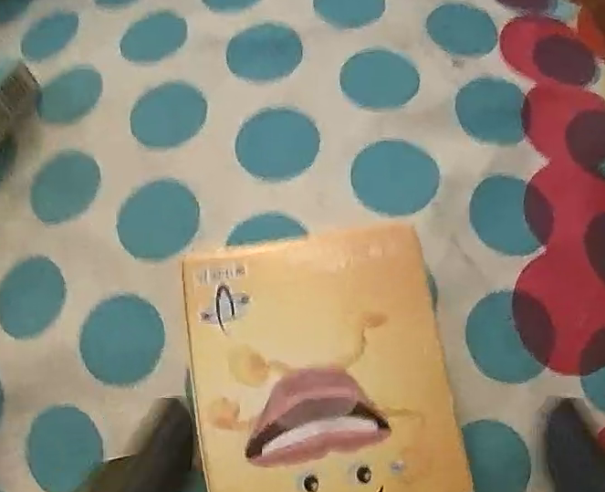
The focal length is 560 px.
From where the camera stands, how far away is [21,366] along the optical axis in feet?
0.456

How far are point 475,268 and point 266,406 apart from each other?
70 mm

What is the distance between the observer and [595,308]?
0.444 ft

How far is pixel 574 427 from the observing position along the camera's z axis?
90mm

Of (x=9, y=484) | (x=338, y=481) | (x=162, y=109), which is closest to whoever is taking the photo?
(x=338, y=481)

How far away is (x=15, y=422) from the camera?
134 mm

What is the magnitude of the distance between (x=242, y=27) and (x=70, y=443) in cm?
13.5

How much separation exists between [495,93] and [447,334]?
7.7 cm

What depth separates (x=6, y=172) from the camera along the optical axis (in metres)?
0.161

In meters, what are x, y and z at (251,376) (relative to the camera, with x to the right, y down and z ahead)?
(-0.010, 0.025, 0.104)

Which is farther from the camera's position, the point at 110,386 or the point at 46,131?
the point at 46,131

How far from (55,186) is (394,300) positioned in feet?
0.358

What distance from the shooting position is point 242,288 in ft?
0.363

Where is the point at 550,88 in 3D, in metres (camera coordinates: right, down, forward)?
(0.077, -0.050, 0.160)

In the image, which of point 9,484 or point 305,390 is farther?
point 9,484

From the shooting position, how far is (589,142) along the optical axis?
15.3cm

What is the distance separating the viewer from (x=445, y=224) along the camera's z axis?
0.481 ft

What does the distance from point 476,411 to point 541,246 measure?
48 millimetres

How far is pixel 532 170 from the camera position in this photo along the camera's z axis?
5.94 inches

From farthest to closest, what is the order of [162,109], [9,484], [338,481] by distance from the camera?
[162,109] → [9,484] → [338,481]

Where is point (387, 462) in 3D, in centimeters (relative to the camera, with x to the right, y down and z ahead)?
(1.5, 4.0, 9.7)

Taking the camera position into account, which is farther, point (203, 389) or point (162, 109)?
point (162, 109)
